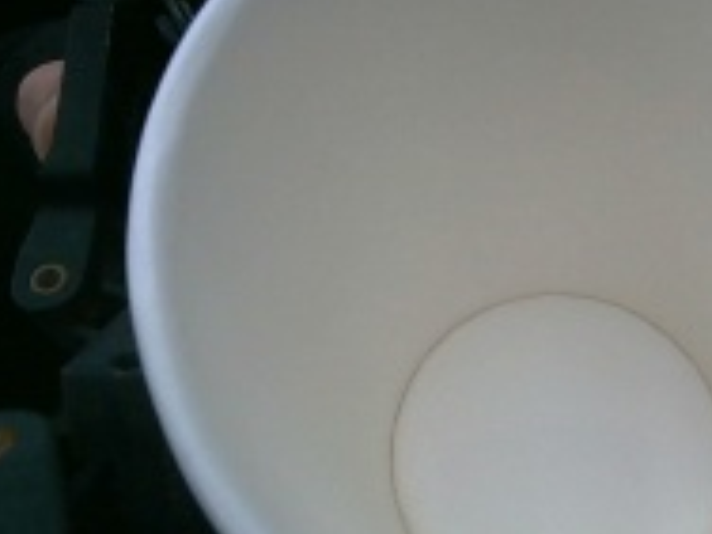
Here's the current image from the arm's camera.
Q: depth from camera for the point at 153,17
A: 152 mm.
Q: How far away from the viewer does the point at 672,198 sit?
A: 98 mm.
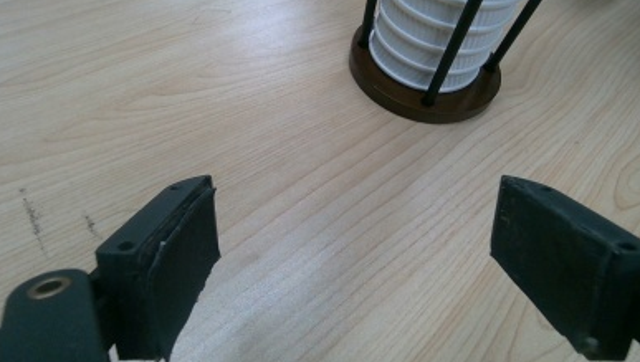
Q: depth from camera for the point at 387,291
A: 172 mm.
Q: How far away from the viewer does the point at 508,242 sit?
A: 93 mm.
